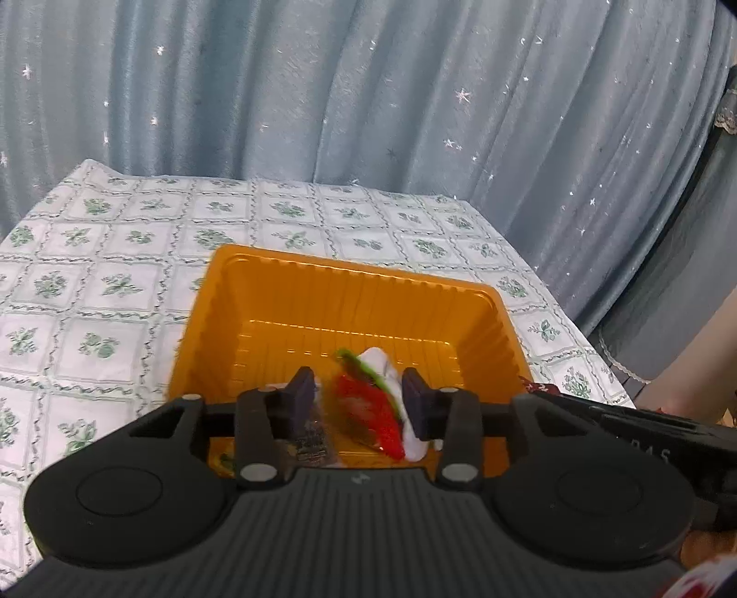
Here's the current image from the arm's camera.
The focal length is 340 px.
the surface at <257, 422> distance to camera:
8.0 cm
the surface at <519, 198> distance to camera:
81.9 cm
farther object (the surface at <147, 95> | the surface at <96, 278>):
the surface at <147, 95>
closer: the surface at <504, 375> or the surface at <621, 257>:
the surface at <504, 375>
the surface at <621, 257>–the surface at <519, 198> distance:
61.4 cm
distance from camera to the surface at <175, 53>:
39.3 cm
